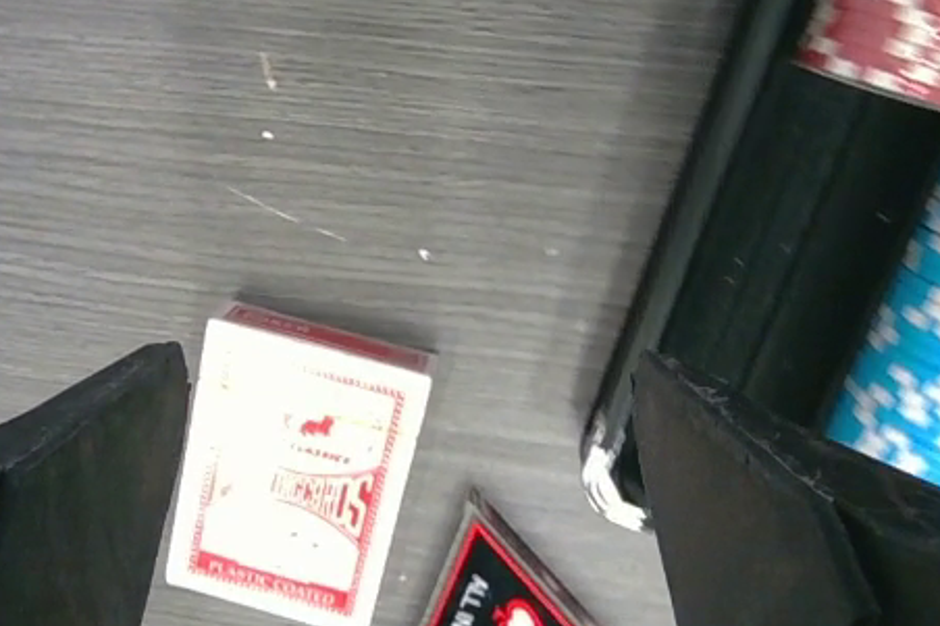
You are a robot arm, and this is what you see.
[request] Say how far the tool tip is from the red triangle at (504, 622). Report lengths in cm. Roughly is fine.
[reply] 16 cm.
[request] Would the gripper have to move left or right to meet the red-backed card deck at (308, 402)?
[reply] Left.
[request] How much distance separates the camera from the red-backed card deck at (308, 402), in cm? Roughly is fine.
[reply] 26 cm.
